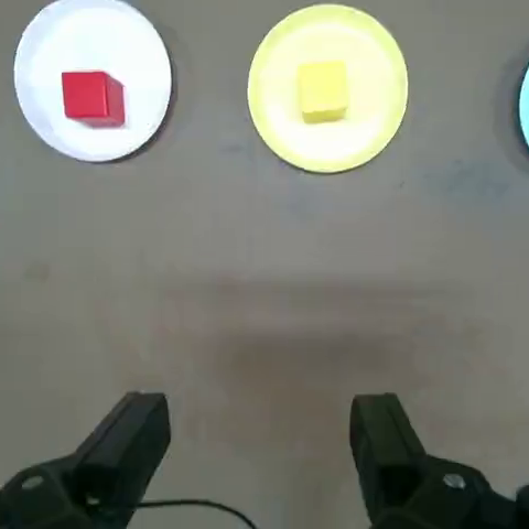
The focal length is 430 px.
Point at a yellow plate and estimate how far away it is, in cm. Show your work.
Pixel: (326, 32)
Opposite edges: (248, 88), (407, 88)
Apparent span = 407 − 248 = 159 px
Real span ≈ 18.3 cm
Depth = focal length × real span ÷ apparent span = 430 × 18.3 ÷ 159 = 49.5 cm
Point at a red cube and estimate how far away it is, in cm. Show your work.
Pixel: (94, 98)
Opposite edges: (64, 99), (122, 99)
Apparent span = 122 − 64 = 58 px
Real span ≈ 6.2 cm
Depth = focal length × real span ÷ apparent span = 430 × 6.2 ÷ 58 = 46.0 cm
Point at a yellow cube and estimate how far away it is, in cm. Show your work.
Pixel: (322, 82)
Opposite edges: (320, 63), (325, 120)
Apparent span = √((325 − 320)² + (120 − 63)²) = 57 px
Real span ≈ 6.0 cm
Depth = focal length × real span ÷ apparent span = 430 × 6.0 ÷ 57 = 45.3 cm
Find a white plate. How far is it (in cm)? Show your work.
Pixel: (74, 35)
Opposite edges: (14, 81), (171, 81)
Apparent span = 171 − 14 = 157 px
Real span ≈ 18.5 cm
Depth = focal length × real span ÷ apparent span = 430 × 18.5 ÷ 157 = 50.7 cm
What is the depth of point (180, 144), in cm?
51.7
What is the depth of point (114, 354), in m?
0.557
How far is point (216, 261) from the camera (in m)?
0.537
